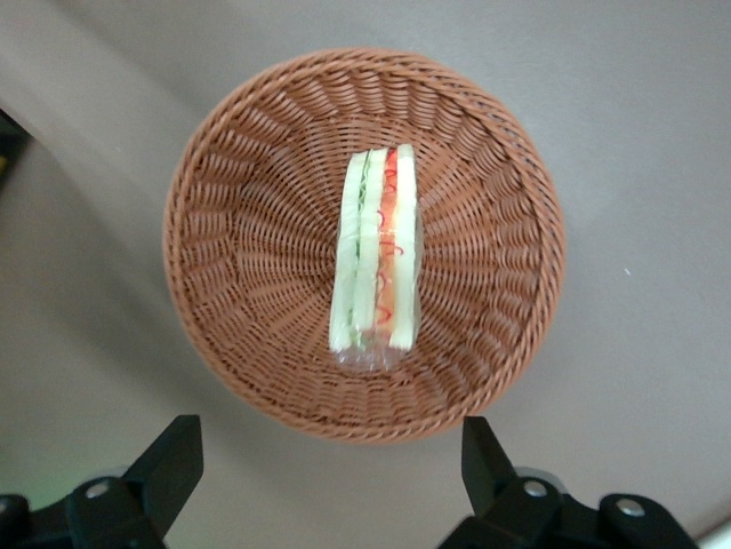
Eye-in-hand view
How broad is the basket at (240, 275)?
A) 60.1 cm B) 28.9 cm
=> B)
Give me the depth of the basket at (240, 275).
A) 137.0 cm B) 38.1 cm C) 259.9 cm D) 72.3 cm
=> B)
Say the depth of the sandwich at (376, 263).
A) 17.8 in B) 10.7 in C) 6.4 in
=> B)
